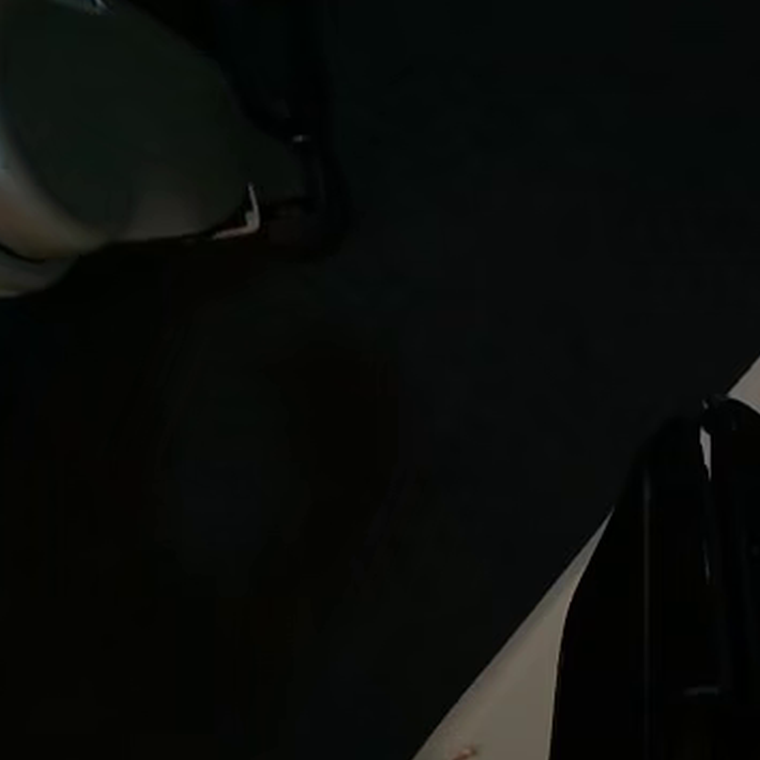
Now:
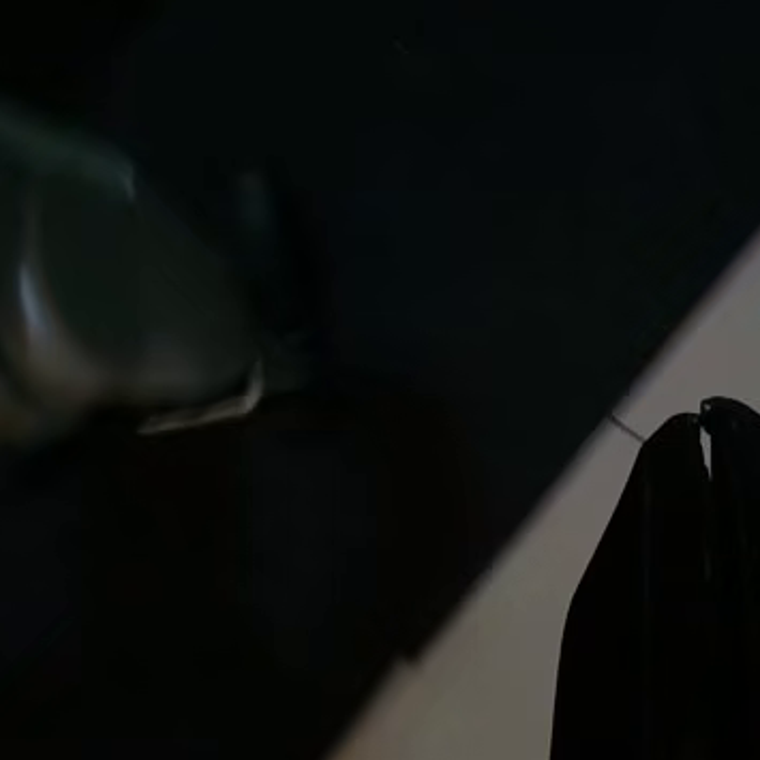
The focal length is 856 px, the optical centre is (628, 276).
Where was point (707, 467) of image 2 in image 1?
on the gripper
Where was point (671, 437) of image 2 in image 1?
on the gripper
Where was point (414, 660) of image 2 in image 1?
hidden
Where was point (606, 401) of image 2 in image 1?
out of view
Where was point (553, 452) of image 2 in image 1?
out of view
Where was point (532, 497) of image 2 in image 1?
out of view
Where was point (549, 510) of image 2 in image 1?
out of view
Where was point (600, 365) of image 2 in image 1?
out of view
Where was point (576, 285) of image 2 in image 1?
out of view
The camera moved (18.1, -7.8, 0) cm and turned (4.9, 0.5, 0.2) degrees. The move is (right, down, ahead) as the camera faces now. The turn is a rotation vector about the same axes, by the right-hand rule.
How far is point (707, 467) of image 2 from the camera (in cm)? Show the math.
In image 1: it moves with the camera, so can't triangulate
Depth by eye ~ 8.8 cm
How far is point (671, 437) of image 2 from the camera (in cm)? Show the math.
In image 1: it moves with the camera, so can't triangulate
Depth by eye ~ 9.6 cm
